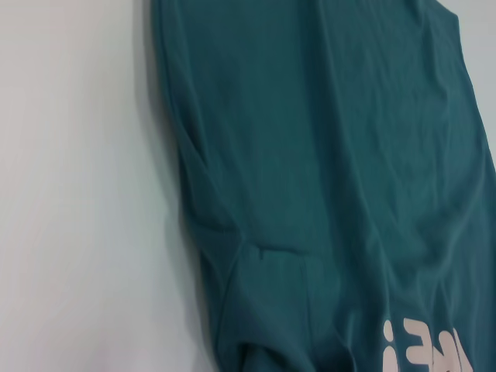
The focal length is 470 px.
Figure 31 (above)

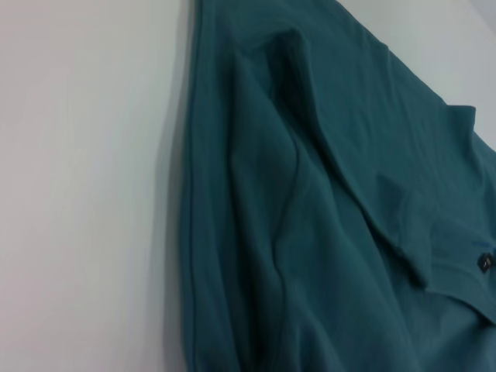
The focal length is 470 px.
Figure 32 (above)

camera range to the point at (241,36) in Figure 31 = 32.2 cm.
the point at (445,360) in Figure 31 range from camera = 37.8 cm.
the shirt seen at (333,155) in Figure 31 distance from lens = 34.6 cm.
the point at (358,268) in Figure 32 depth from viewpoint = 25.1 cm.
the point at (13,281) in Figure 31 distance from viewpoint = 18.3 cm.
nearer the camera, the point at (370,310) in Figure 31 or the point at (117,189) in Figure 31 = The point at (117,189) in Figure 31.
